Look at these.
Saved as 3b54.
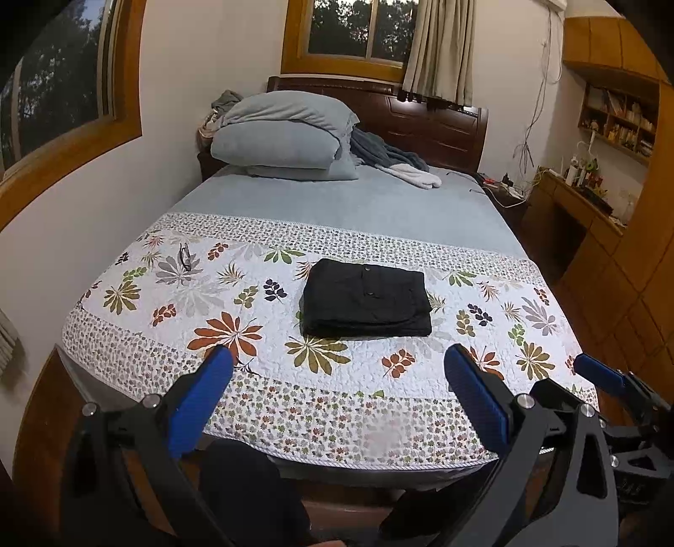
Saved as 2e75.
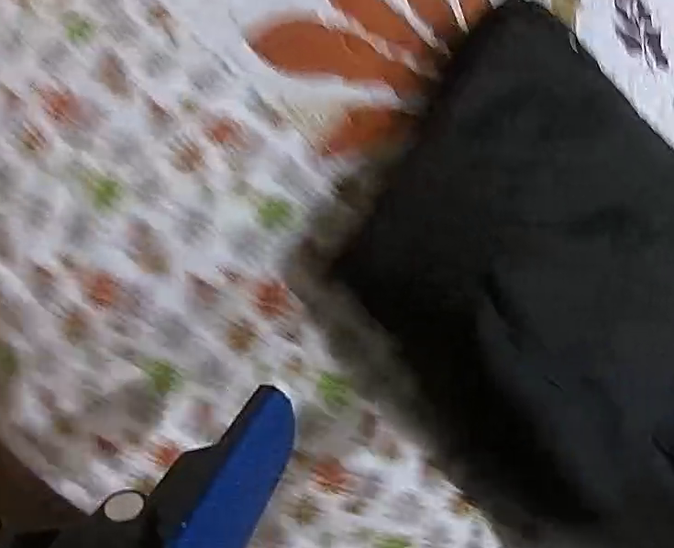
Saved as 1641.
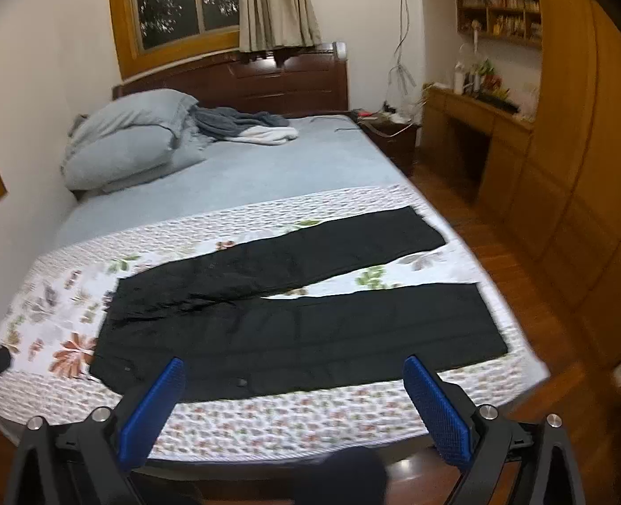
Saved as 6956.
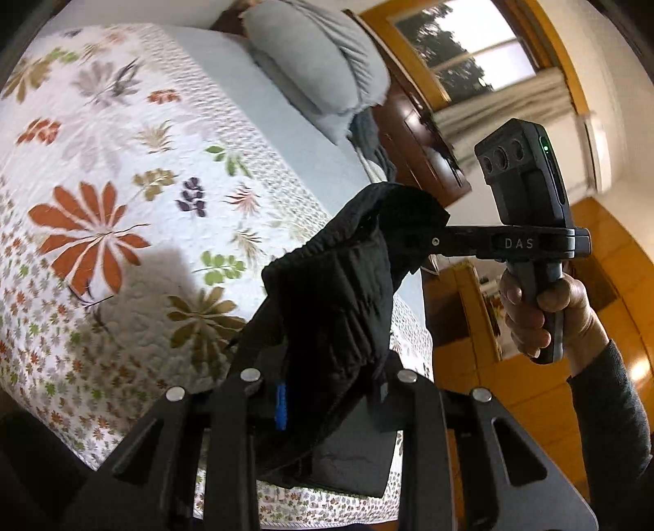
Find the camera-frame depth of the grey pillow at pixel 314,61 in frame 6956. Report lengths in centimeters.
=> 76.4 cm
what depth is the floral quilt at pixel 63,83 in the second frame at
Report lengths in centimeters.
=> 17.7 cm
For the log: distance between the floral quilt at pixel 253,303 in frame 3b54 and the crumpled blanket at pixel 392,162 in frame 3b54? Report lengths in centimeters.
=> 128.2 cm
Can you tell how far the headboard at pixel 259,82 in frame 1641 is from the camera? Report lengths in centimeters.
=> 167.9 cm
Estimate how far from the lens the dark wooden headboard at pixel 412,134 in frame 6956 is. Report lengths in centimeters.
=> 162.7 cm
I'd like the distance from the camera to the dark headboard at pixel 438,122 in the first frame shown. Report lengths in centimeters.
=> 167.0 cm
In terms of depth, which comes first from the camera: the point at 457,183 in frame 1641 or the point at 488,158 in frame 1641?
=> the point at 488,158 in frame 1641
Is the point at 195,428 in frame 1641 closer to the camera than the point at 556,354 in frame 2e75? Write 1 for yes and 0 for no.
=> 0
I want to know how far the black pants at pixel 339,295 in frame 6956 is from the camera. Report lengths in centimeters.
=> 9.2 cm
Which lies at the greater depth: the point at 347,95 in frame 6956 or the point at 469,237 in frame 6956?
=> the point at 347,95 in frame 6956
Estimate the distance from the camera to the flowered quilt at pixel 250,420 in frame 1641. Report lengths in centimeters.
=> 39.1 cm
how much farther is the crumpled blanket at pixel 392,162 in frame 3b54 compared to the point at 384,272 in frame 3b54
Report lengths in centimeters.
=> 79.6 cm
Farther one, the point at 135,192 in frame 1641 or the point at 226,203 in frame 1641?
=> the point at 135,192 in frame 1641
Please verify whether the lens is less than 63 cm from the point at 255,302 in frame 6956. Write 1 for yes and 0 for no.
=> 1
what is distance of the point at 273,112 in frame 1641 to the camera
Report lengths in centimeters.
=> 180.7 cm
